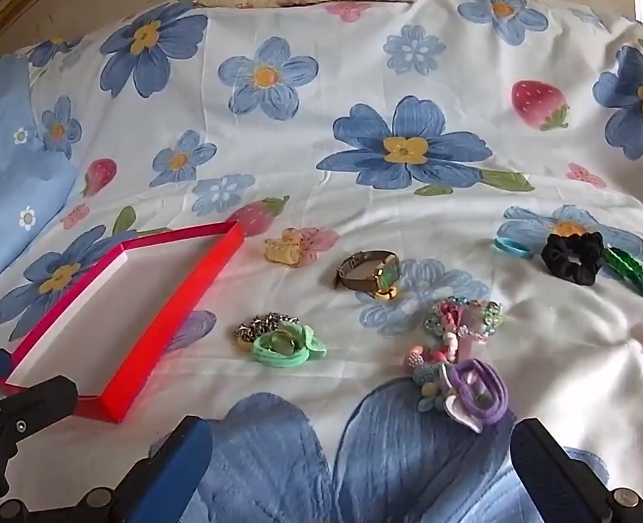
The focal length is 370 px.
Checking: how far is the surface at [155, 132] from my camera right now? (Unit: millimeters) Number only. 669
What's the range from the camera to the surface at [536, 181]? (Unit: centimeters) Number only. 57.8
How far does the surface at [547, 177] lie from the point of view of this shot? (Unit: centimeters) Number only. 58.1
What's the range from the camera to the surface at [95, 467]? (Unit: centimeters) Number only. 19.9
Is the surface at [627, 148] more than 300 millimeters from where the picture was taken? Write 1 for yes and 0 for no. 1
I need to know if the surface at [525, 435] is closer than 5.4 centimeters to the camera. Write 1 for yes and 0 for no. 0
